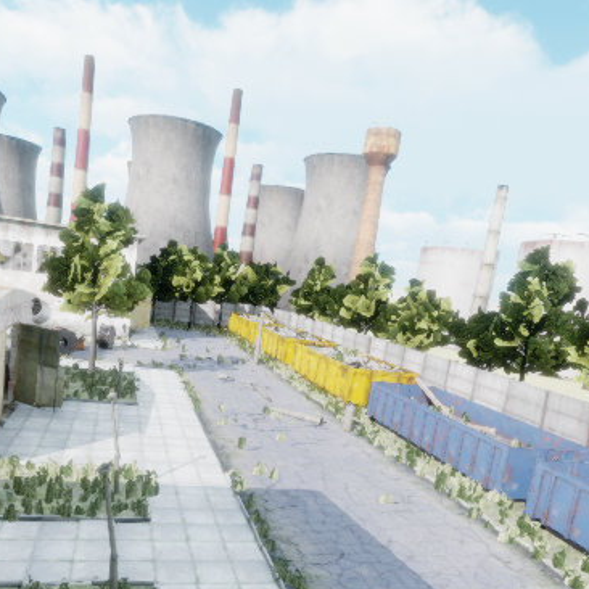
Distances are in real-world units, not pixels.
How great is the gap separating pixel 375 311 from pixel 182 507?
132 feet

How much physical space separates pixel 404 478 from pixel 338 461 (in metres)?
2.86

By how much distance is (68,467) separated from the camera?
634 inches

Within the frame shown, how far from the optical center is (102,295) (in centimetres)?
2989

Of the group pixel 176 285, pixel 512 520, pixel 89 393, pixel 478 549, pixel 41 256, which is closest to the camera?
pixel 478 549

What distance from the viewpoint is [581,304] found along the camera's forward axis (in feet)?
108

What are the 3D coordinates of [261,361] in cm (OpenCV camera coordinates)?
(-317, 632, 4686)

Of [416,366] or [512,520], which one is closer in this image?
[512,520]

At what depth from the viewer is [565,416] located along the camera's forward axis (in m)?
26.9

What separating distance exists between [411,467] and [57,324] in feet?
120

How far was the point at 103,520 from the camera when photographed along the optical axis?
13520 millimetres

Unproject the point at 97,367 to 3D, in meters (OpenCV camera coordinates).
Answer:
(-13.33, 4.99, 33.13)

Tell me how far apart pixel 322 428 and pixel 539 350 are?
1530 centimetres

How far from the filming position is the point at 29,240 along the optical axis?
1787 inches

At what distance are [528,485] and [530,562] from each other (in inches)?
223

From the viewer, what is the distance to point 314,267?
233ft

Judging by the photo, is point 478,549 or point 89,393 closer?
point 478,549

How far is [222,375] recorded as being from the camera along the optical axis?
36.1 meters

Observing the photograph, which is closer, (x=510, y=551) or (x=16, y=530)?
(x=16, y=530)

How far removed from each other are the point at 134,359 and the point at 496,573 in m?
30.9

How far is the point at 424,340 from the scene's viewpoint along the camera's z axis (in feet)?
143

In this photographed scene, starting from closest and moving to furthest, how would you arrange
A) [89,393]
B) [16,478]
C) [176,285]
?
[16,478]
[89,393]
[176,285]

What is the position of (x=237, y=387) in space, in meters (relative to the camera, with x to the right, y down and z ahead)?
(-4.01, 6.48, 34.69)
